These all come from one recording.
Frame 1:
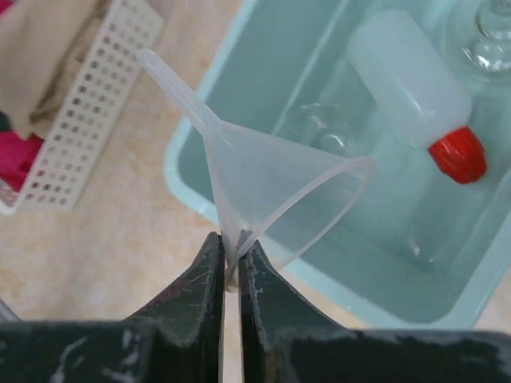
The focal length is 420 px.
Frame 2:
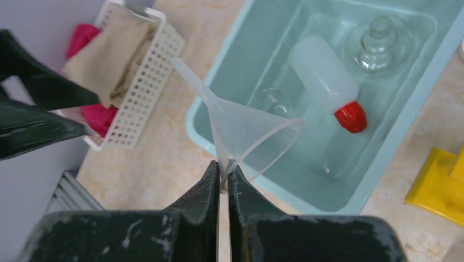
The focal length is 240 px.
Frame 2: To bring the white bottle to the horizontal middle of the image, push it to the left.
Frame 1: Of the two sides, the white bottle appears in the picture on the right.
